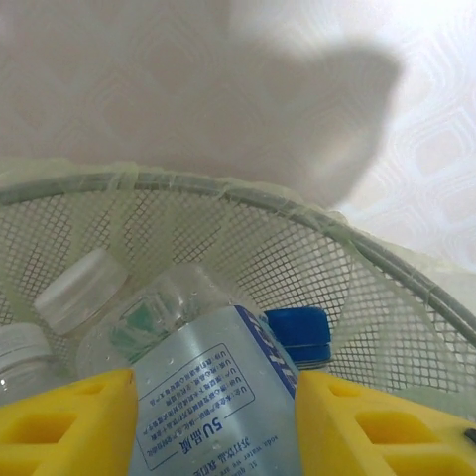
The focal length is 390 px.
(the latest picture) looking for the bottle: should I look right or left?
Left.

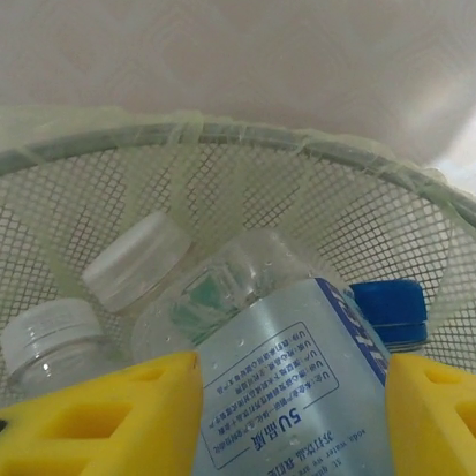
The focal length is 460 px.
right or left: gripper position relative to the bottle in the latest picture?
Right.

